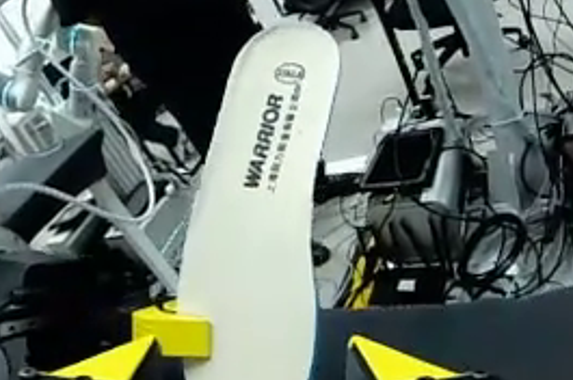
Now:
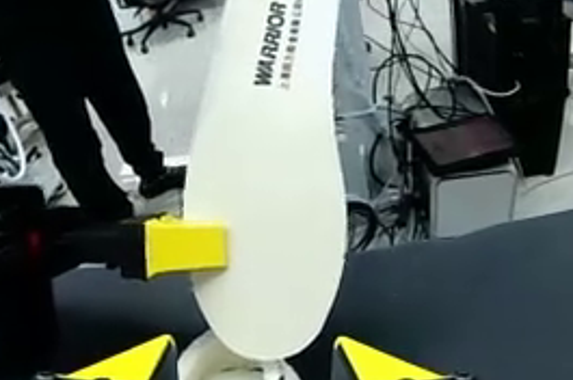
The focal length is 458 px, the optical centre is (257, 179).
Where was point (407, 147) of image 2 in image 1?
[558, 155]
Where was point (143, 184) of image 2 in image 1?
hidden
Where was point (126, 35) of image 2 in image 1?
hidden
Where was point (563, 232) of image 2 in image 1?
out of view
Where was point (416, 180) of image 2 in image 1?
[566, 190]
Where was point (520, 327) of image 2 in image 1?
out of view
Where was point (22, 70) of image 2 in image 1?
[174, 93]
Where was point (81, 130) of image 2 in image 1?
hidden
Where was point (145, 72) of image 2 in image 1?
hidden
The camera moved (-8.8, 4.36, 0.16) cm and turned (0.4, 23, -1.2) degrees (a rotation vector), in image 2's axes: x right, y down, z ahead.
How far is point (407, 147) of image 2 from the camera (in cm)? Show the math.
Same point in image 1: (558, 155)
Lens distortion: too large to triangulate
Depth by eye ≈ 118.2 cm
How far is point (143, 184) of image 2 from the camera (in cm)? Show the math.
Same point in image 1: hidden, so can't triangulate
Depth by eye ≈ 178.0 cm
